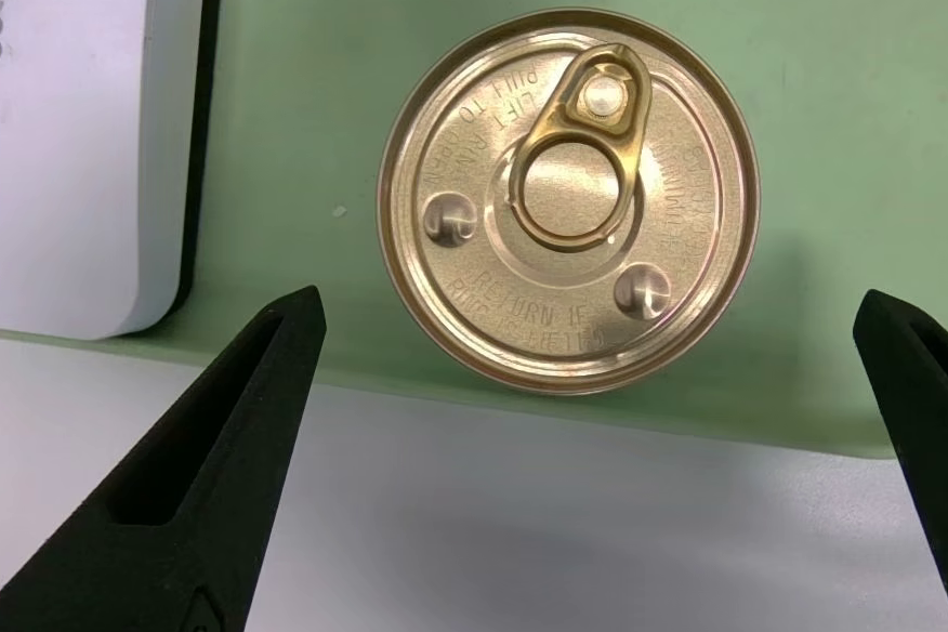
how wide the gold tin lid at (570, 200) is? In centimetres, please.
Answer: 6.4 centimetres.
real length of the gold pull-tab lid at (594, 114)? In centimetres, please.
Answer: 3.4 centimetres.
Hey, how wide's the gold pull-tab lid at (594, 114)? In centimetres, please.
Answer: 1.9 centimetres.
